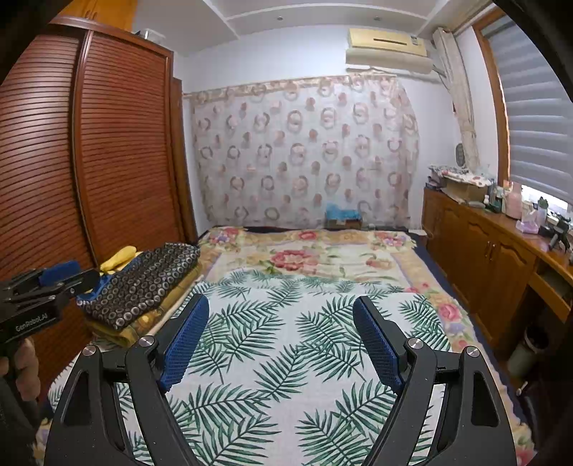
- depth of the spot at (310, 258) (m): 1.2
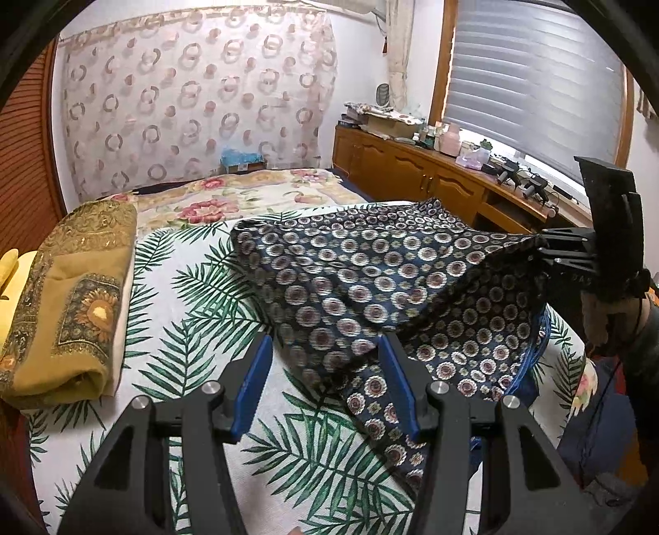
- depth of the spot at (527, 215) (m): 1.0
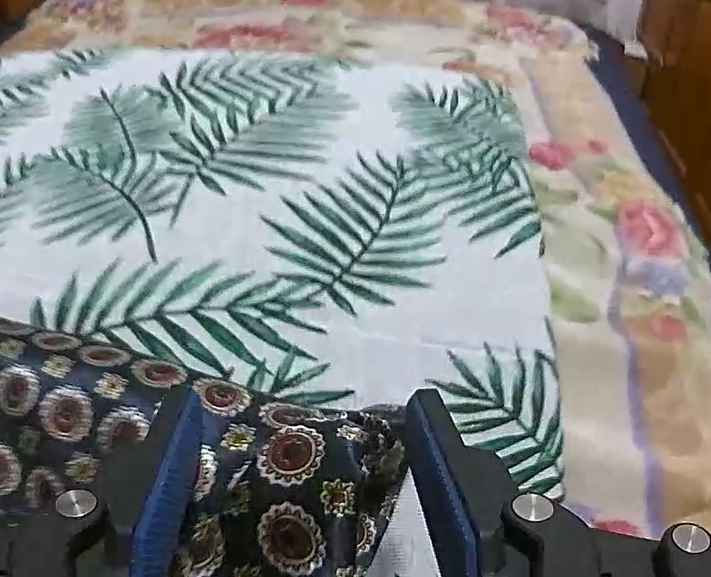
- depth of the spot at (188, 162) (m): 0.3
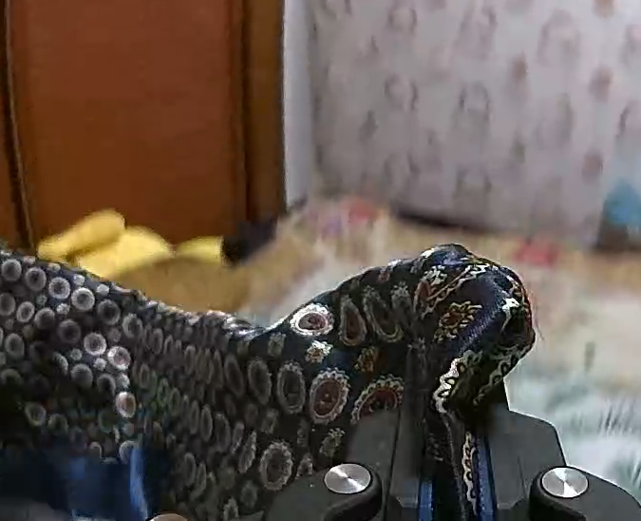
- depth of the spot at (625, 340) (m): 1.1
